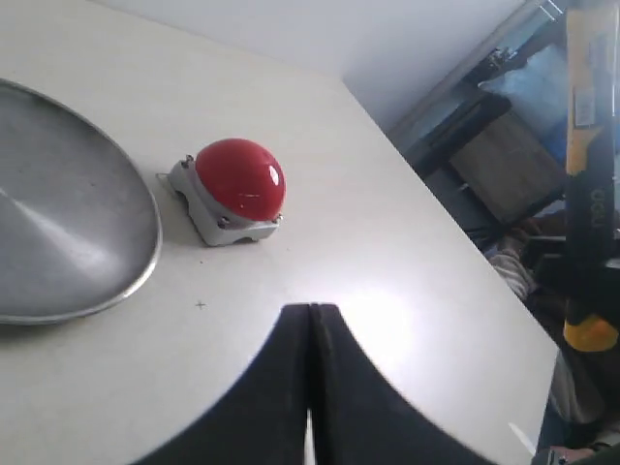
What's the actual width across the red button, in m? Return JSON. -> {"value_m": 0.086}
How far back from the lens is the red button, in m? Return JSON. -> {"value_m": 0.420}
